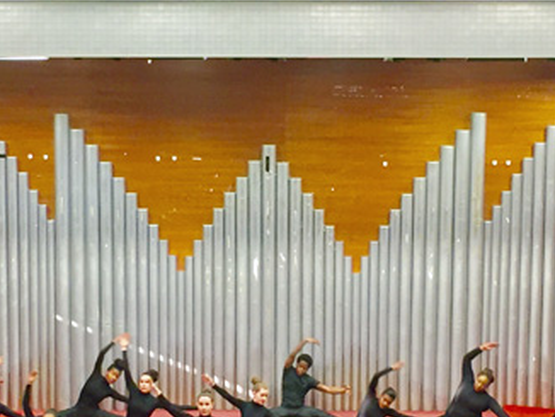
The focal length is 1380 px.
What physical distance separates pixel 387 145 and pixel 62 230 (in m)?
3.07

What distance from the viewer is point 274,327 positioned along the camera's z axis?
1274 centimetres

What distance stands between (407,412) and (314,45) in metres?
3.74

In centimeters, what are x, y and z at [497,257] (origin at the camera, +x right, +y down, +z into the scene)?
(202, 45, 1272)

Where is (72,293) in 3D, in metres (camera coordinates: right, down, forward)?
(-1.89, 0.78, 12.67)

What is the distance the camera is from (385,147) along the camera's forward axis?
1271 cm

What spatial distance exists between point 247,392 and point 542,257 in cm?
298

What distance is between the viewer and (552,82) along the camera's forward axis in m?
12.6

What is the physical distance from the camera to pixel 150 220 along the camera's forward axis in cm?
1279

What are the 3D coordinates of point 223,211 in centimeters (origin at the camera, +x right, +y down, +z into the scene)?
(-49, 3, 1270)

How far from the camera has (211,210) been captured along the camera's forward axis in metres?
12.8

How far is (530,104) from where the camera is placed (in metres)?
12.7

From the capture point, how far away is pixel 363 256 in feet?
41.9

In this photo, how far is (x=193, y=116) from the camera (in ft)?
41.5

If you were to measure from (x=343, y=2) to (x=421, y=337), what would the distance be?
342cm

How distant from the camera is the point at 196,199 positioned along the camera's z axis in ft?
41.8

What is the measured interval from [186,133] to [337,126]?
4.54 ft

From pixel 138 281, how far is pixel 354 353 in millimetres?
2098
